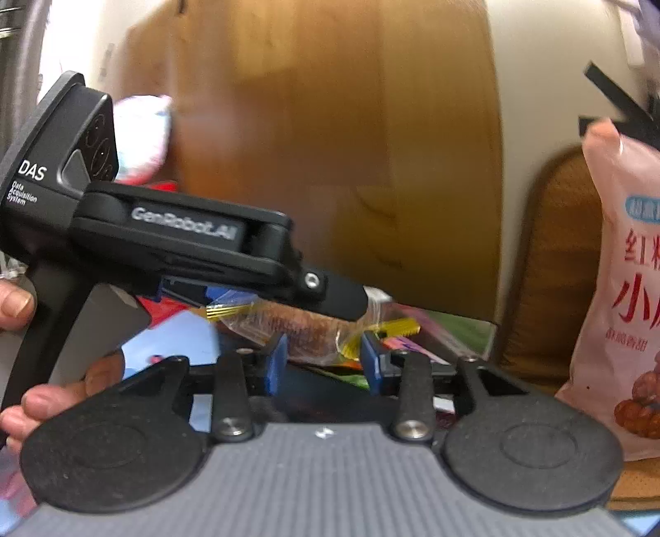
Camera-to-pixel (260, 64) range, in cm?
26.8 cm
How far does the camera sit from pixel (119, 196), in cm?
7.2 cm
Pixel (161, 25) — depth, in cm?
33.2 cm
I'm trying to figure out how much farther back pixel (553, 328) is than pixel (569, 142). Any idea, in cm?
3.9 cm
